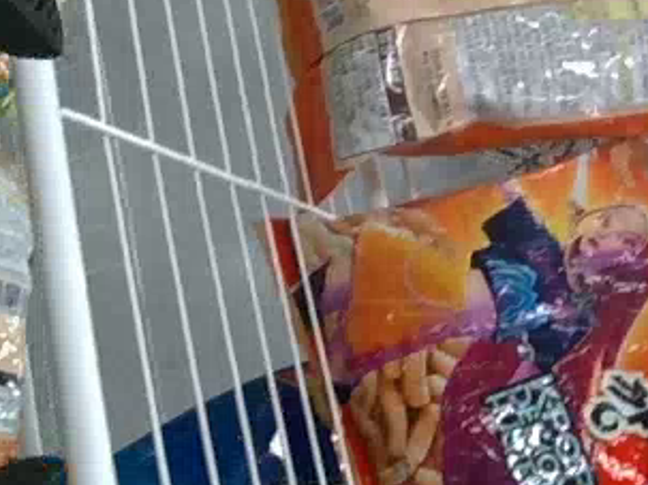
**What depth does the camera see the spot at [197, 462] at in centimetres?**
40.6 cm

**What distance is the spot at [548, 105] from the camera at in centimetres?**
36.5 cm

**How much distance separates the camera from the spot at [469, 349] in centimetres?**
34.6 cm

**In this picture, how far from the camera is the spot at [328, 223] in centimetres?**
37.5 cm

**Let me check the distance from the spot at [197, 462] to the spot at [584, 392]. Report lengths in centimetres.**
18.5 cm

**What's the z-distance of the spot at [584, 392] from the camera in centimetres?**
33.7 cm

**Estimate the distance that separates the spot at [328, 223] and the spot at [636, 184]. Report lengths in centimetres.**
14.3 cm

